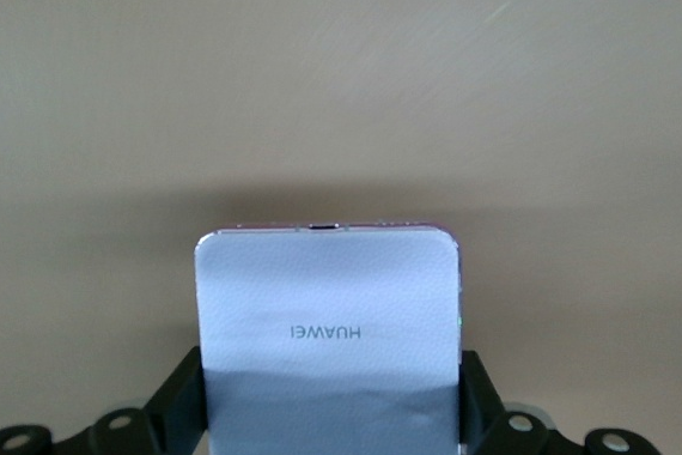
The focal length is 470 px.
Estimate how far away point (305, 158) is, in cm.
19.4
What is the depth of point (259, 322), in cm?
12.6
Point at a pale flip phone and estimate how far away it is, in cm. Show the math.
Pixel: (332, 322)
Endpoints: (201, 348), (460, 348)
Size in the image = 460 - 201 = 259 px
Physical size ~ 7.1 cm
Depth = focal length * physical size / size in the image = 470 * 7.1 / 259 = 12.9 cm
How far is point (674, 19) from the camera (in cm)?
18.9
